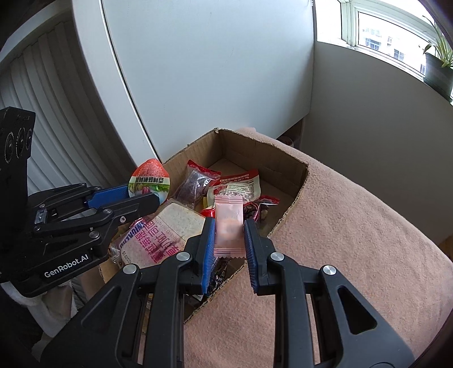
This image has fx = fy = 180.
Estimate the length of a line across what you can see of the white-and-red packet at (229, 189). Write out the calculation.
True size ≈ 7.1 cm
Edge pixels: (207, 192), (260, 185)
Size in pixels = √((260 − 207)² + (192 − 185)²) = 53 px
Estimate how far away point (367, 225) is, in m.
0.18
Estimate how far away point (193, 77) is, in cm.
25.2
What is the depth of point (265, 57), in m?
0.33
